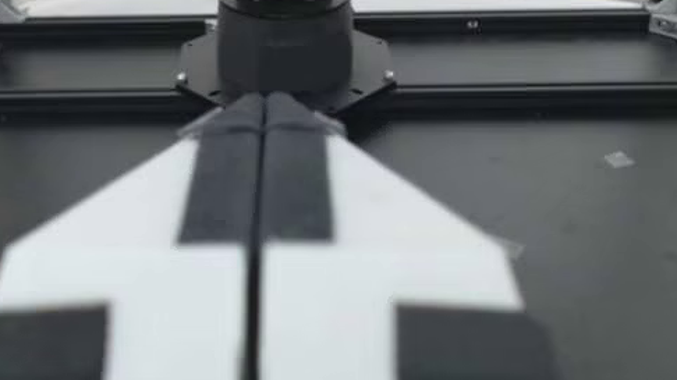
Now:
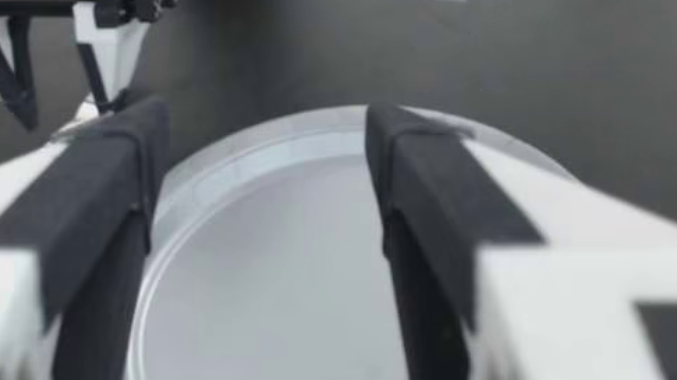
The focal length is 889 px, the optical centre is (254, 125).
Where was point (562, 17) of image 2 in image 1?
[606, 294]
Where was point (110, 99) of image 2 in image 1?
hidden
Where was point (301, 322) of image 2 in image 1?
out of view
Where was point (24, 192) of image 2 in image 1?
on the gripper
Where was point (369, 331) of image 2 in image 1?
out of view
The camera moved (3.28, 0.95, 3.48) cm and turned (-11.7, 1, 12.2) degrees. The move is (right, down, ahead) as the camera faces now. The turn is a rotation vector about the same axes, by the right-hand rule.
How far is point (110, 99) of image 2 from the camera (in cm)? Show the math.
Match in image 1: hidden, so can't triangulate
Estimated depth ≈ 50.3 cm
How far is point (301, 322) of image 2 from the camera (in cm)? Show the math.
Match in image 1: out of view, so can't triangulate
Estimated depth ≈ 40.9 cm
